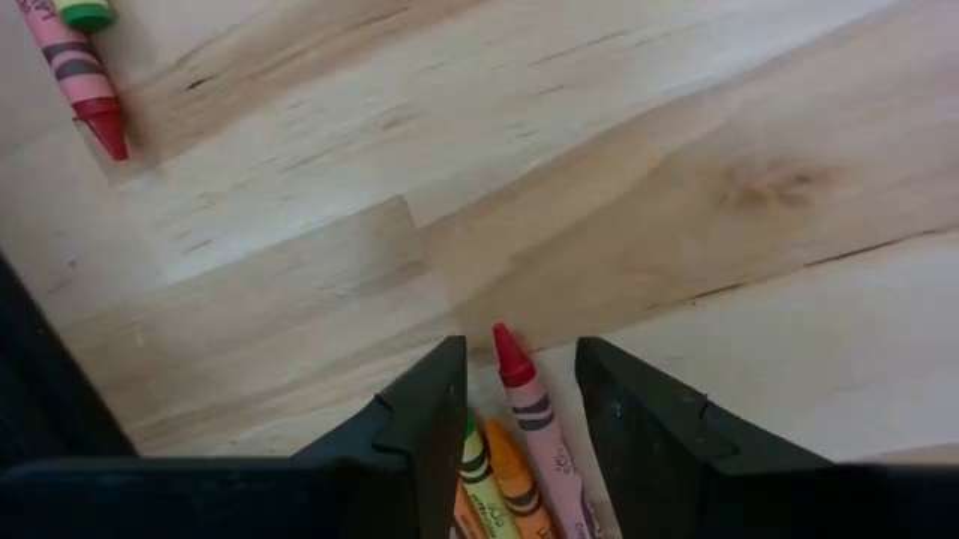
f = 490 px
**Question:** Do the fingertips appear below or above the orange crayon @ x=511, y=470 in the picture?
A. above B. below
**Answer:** A. above

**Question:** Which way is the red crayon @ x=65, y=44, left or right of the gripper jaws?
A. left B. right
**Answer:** A. left

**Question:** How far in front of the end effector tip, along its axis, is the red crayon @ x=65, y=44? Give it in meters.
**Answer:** 0.014 meters

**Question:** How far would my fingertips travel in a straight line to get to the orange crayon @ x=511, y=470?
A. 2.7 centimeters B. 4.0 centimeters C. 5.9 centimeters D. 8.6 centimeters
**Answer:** A. 2.7 centimeters

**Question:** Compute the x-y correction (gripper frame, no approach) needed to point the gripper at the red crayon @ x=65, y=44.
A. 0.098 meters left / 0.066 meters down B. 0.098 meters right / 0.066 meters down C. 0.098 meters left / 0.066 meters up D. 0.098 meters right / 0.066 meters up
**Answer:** C. 0.098 meters left / 0.066 meters up

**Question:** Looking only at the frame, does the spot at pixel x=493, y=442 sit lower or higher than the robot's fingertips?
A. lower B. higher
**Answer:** A. lower

